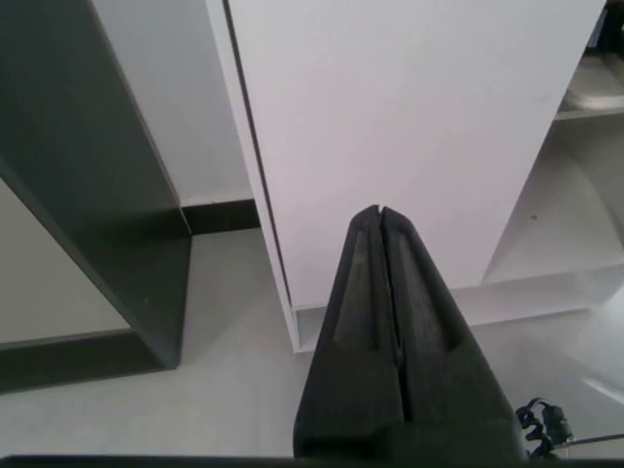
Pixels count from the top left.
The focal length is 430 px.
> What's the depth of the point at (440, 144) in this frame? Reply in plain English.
That's 0.31 m.
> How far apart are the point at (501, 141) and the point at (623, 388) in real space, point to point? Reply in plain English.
Around 0.42 m, point to point.
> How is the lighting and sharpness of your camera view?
Dim and slightly soft, but readable.
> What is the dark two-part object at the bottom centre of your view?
It is my own black gripper, with its two fingers nearly closed together.
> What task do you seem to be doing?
It's not certain, but I may be opening or closing a cabinet, or reaching for something in it.
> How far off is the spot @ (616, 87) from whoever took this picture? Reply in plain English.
The camera is 0.37 m from the spot @ (616, 87).
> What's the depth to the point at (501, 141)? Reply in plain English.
Its depth is about 0.31 m.
